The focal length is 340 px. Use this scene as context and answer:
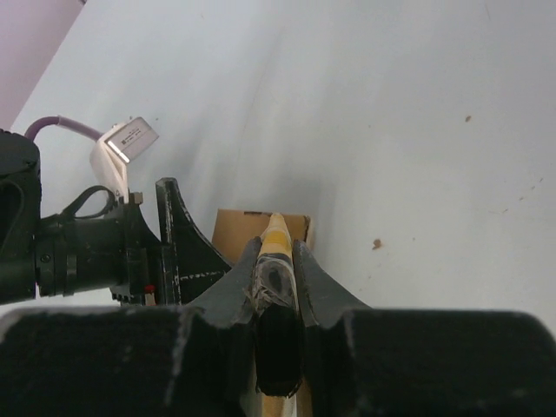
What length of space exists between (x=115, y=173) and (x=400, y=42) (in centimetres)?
36.7

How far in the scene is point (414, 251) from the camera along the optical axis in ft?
1.089

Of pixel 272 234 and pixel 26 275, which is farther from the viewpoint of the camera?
pixel 26 275

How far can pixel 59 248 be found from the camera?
23.2cm

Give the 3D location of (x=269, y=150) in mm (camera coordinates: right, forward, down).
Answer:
(-15, 417, -73)

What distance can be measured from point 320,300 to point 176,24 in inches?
23.53

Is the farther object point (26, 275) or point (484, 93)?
point (484, 93)

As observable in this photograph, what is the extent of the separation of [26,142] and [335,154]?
0.287m

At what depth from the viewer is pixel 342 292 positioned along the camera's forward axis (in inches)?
3.52

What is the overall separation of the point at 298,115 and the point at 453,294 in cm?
26.5

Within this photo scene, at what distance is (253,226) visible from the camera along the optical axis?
331 mm

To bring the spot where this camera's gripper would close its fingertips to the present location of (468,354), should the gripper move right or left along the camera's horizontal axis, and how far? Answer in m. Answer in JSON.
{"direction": "right", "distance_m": 0.019}

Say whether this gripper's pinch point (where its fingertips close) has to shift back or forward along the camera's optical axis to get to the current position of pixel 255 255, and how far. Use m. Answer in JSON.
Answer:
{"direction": "back", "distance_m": 0.027}

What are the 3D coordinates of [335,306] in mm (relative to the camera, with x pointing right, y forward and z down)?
(13, 79, 22)

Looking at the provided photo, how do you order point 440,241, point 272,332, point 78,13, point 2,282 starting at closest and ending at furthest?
1. point 272,332
2. point 2,282
3. point 440,241
4. point 78,13

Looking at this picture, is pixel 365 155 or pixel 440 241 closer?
pixel 440 241

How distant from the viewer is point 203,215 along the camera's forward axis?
16.19 inches

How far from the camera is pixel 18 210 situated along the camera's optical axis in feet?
0.657

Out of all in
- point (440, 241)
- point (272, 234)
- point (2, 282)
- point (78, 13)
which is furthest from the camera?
point (78, 13)

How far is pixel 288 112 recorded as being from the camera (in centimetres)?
42.9

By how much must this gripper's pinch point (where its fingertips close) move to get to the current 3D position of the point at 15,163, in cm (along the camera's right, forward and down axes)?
(-15.3, 4.5, -4.4)

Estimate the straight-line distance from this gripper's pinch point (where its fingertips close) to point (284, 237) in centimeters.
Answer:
1.1

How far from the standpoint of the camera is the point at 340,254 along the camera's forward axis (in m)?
0.351

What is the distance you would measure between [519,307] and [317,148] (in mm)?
252

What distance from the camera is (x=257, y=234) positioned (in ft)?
1.072

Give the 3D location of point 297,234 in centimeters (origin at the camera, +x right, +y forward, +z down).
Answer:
(1.4, 31.7, 2.2)

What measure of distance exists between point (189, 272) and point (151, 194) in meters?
0.221
